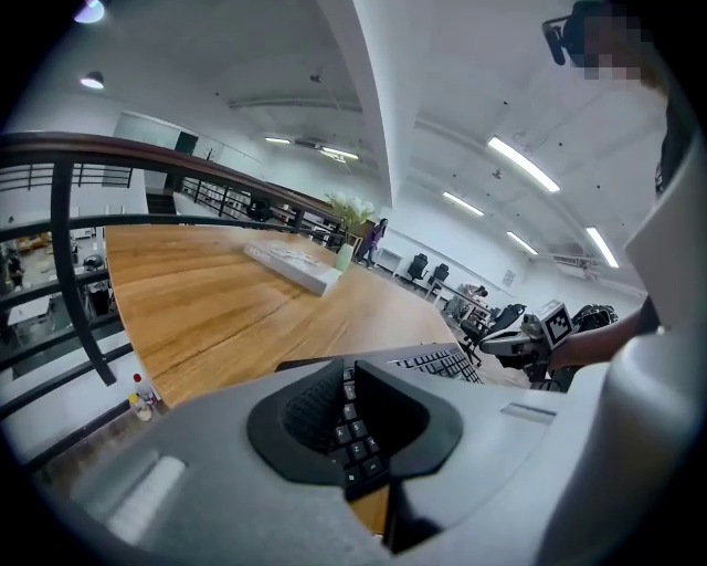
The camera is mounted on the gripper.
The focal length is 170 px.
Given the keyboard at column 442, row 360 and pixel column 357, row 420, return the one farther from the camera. the keyboard at column 442, row 360
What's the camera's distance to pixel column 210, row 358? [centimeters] 14.9 cm
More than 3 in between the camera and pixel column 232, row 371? yes
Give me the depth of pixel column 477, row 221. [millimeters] 4674 mm
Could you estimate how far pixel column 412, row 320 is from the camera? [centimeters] 56.9 cm
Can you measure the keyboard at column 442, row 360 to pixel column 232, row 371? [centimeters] 35.7 cm
